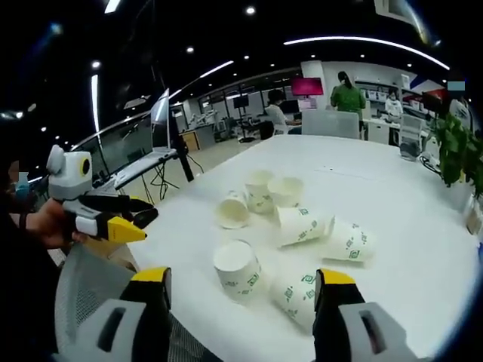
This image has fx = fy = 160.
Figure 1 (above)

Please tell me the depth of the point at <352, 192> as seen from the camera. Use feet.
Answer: 1.2 feet
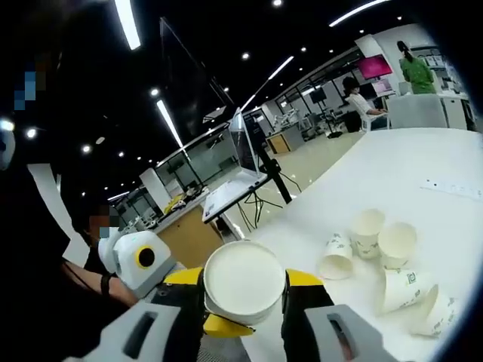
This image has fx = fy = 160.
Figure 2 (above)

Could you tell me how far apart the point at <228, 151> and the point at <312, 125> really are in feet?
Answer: 9.6 feet
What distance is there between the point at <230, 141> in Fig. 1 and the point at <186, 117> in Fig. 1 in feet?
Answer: 6.1 feet
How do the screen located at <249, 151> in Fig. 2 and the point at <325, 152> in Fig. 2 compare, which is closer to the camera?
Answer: The screen located at <249, 151> in Fig. 2
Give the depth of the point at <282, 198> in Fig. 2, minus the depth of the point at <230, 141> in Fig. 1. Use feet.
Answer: -8.2 feet
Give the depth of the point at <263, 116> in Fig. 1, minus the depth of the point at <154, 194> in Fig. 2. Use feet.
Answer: -2.1 feet
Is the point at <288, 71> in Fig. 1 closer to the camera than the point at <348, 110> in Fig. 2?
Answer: No
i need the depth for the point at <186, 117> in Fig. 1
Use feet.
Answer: 15.8 feet
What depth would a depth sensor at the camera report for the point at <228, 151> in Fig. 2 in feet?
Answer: 17.3 feet
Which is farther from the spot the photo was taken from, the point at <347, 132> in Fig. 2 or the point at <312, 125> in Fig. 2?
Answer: The point at <312, 125> in Fig. 2
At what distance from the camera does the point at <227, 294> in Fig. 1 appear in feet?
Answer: 0.7 feet
